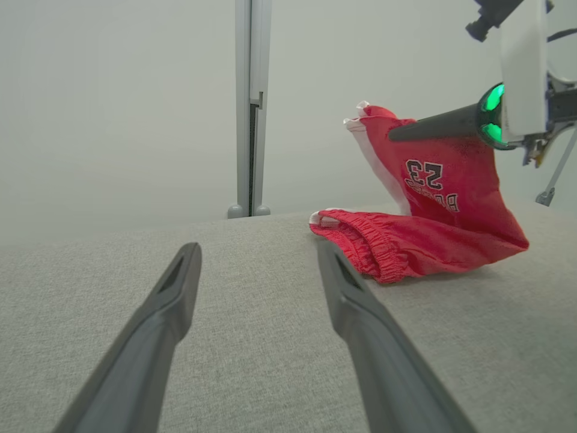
The picture puts the metal post near [244, 108] at a depth of 65 cm.
The picture puts the surface at [256, 198] at a depth of 75 cm.
The picture puts the surface at [545, 203] at a depth of 105 cm.
The picture puts the surface at [2, 112] at a depth of 49 cm.
The picture puts the surface at [83, 89] at a depth of 53 cm.
The picture puts the surface at [156, 300] at a depth of 7 cm.
Seen from the camera, the surface at [30, 387] lies at a depth of 17 cm.
The surface at [201, 154] appears at a camera distance of 66 cm.
